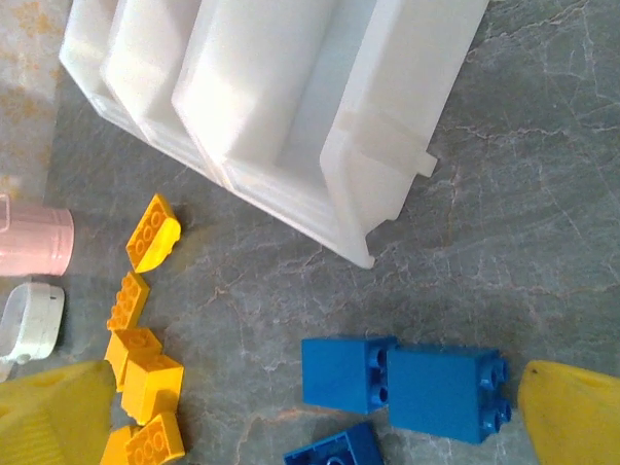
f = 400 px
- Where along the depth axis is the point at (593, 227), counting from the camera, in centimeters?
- 15.7 cm.
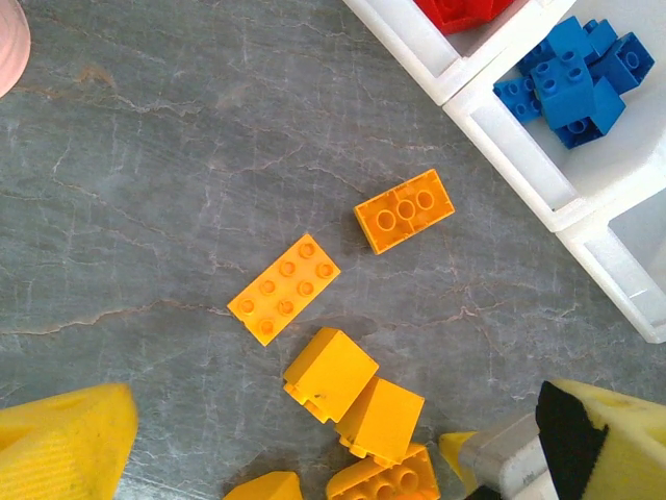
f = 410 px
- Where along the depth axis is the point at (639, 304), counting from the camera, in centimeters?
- 29.5 cm.
